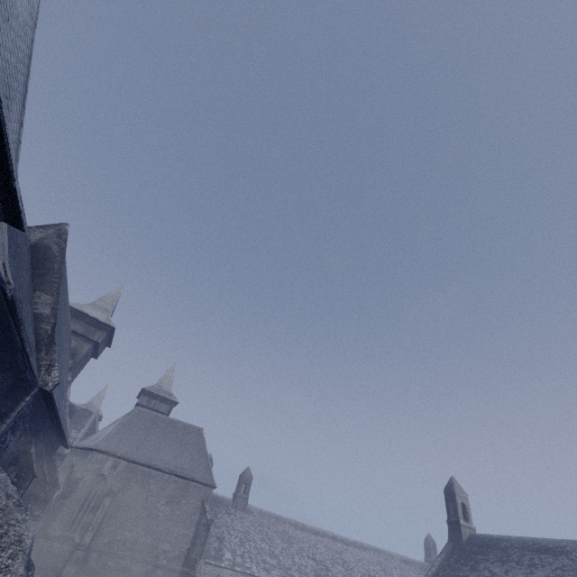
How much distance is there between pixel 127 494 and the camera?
21875mm

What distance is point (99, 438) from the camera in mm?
24219

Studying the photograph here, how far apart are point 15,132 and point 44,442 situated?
16.5 metres

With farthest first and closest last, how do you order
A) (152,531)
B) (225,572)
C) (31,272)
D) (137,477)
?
(225,572) > (137,477) > (152,531) > (31,272)

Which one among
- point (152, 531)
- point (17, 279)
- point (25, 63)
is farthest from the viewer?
point (152, 531)

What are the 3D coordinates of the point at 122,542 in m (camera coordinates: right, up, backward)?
(-11.69, -17.84, -20.28)

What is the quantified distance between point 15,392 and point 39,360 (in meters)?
1.19

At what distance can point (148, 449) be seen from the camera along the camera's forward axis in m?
24.6

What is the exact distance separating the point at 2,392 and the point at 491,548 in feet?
103

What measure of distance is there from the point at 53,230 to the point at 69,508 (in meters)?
20.1

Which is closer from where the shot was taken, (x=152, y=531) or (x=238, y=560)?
(x=152, y=531)

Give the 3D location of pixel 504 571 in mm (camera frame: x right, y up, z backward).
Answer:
(14349, -18782, -19172)

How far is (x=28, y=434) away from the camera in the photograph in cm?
1167

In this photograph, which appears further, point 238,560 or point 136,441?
point 238,560

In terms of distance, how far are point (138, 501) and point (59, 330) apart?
1580 centimetres

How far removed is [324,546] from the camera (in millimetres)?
39938

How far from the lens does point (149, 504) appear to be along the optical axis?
2195cm

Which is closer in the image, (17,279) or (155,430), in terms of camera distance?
(17,279)

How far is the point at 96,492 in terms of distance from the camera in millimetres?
21562

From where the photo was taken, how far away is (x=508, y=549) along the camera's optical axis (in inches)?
814

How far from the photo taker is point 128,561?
64.7ft

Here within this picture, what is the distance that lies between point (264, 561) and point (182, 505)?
1845 cm

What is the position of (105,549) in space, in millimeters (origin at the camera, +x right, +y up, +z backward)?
(-12528, -17910, -19797)
